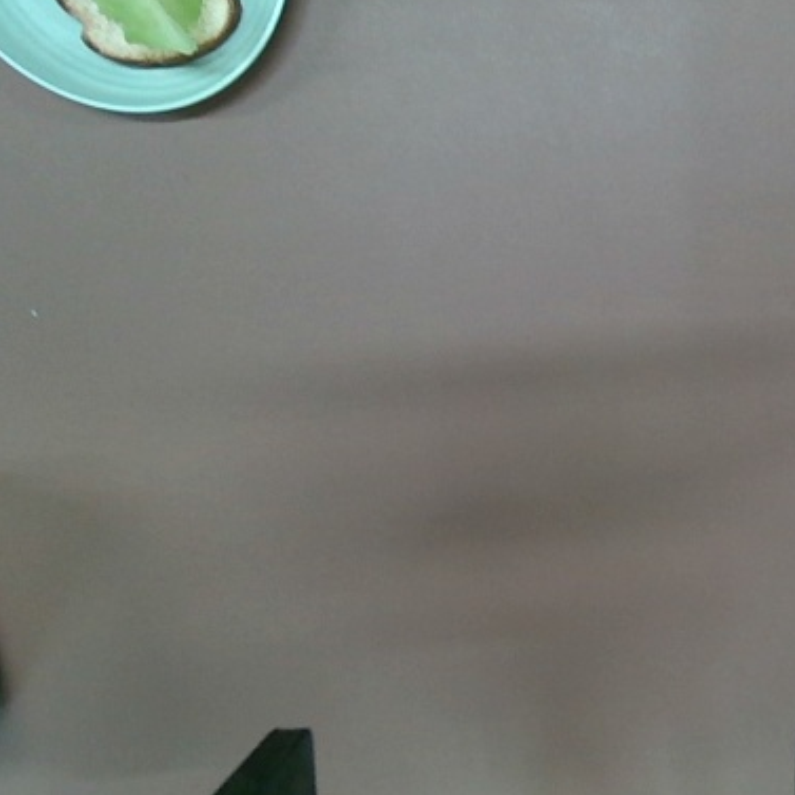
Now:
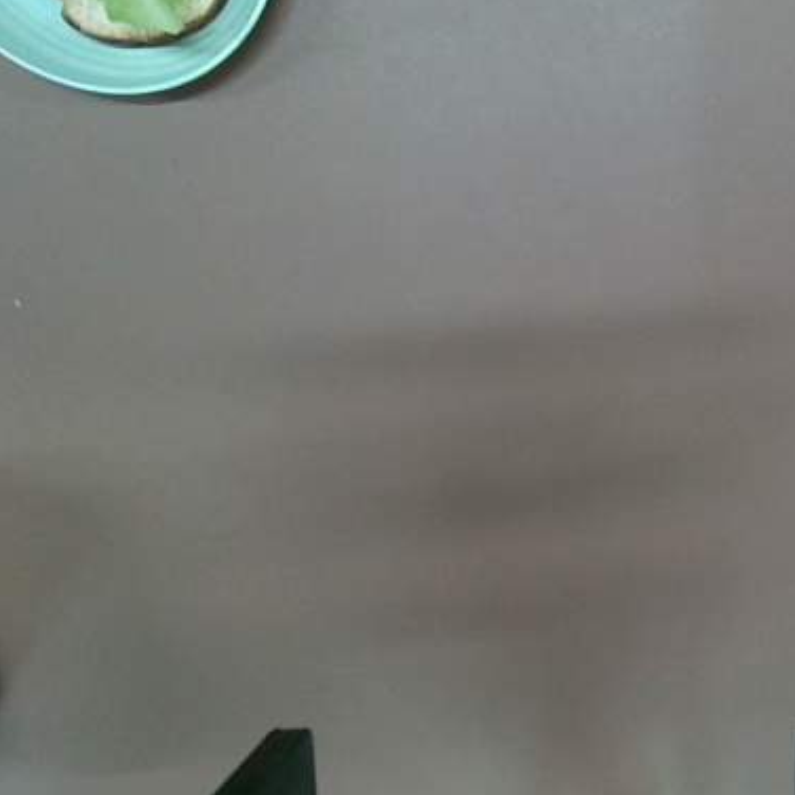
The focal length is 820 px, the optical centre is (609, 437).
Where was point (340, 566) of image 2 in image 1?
[343, 570]
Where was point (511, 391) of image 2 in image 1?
[510, 398]
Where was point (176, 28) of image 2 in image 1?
[189, 49]
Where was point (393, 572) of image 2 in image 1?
[395, 577]
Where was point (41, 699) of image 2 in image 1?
[49, 702]
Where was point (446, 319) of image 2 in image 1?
[447, 328]
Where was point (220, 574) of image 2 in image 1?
[226, 578]
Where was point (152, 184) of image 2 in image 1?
[165, 198]
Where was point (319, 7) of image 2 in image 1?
[326, 29]
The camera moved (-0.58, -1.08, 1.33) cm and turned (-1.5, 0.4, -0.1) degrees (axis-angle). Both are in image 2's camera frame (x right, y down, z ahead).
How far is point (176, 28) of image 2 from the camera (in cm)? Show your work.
Same point in image 1: (189, 49)
Lens distortion: small
Corrected for the turn = (189, 49) rotated by (1.5, -0.4, 0.1) degrees = (177, 20)
Shift in y = 20 - 28 = -8 px, too small to triangulate
Estimated depth ~ 44.9 cm
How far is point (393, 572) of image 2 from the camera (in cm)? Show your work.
Same point in image 1: (395, 577)
Lens distortion: small
Corrected for the turn = (395, 577) rotated by (1.5, -0.4, 0.1) degrees = (390, 555)
Shift in y = 555 - 572 = -17 px
Pixels from centre = 555 - 437 = 118 px
Depth = (focal length * move down - pixels from centre * move ahead) / shift = (820 * (-1.08) - 118 * 1.33) / (-17) = (-885.6 - 156.94) / (-17) = -1042.54 / (-17) = 61.3 cm
